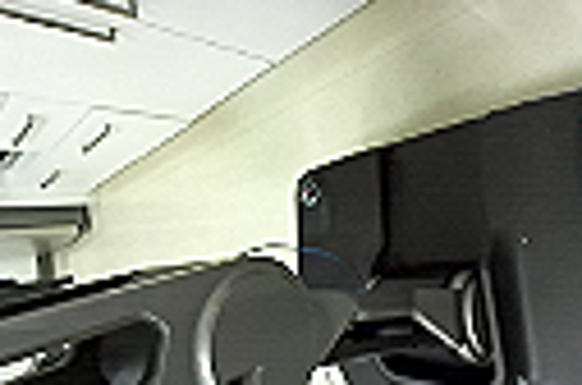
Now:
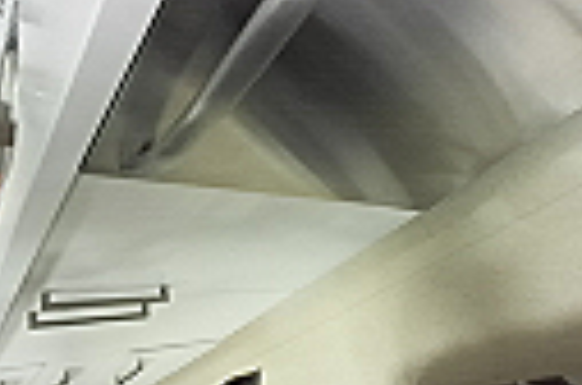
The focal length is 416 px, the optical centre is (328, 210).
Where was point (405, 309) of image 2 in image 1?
[376, 86]
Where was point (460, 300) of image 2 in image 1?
[431, 74]
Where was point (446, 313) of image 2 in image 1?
[415, 88]
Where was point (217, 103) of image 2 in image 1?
out of view
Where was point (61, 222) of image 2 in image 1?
out of view
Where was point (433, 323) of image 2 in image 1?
[399, 98]
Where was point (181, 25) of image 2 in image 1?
out of view
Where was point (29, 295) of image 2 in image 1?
out of view
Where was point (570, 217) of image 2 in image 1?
out of view
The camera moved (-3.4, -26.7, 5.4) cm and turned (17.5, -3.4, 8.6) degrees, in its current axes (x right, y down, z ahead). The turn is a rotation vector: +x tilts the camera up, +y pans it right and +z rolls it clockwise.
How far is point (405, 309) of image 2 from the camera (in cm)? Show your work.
Match in image 1: (376, 86)
Lens distortion: small
Without the rotation = (376, 86) rotated by (-17.5, 3.4, -8.6) degrees = (390, 208)
Parallax in y = 208 - 309 = -101 px
Pixels from centre = 208 - 210 = -2 px
Depth = (focal length * move down - pixels from centre * move ahead) / parallax = (416 * (-26.7) - (-2) * 5.4) / (-101) = (-11107.2 - (-10.8)) / (-101) = -11096.4 / (-101) = 109.9 cm
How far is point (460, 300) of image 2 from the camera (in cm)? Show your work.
Match in image 1: (431, 74)
Lens distortion: small
Without the rotation = (431, 74) rotated by (-17.5, 3.4, -8.6) degrees = (440, 189)
Parallax in y = 189 - 300 = -111 px
Pixels from centre = 189 - 210 = -21 px
Depth = (focal length * move down - pixels from centre * move ahead) / parallax = (416 * (-26.7) - (-21) * 5.4) / (-111) = (-11107.2 - (-113.4)) / (-111) = -10993.8 / (-111) = 99.0 cm
